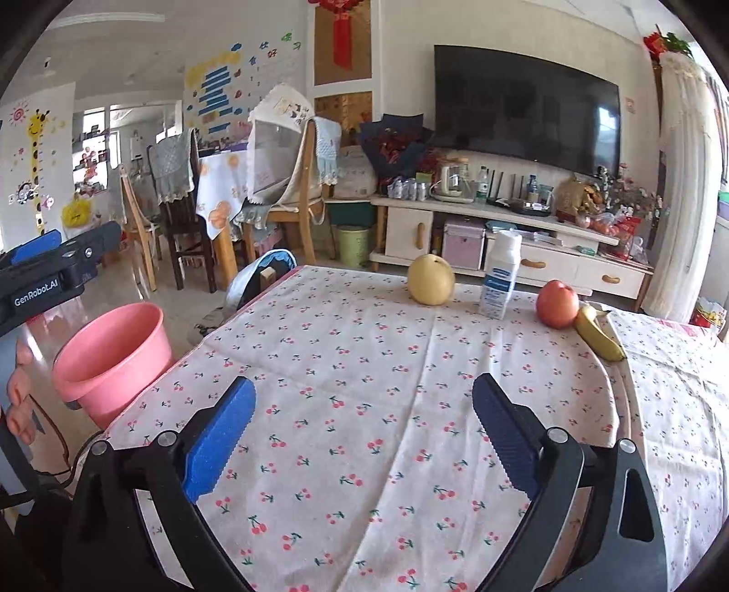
- point (210,296) distance from viewpoint (feet): 4.8
- depth at point (365,460) (feet): 0.7
- dist point (241,481) to point (365,460) (feet): 0.4
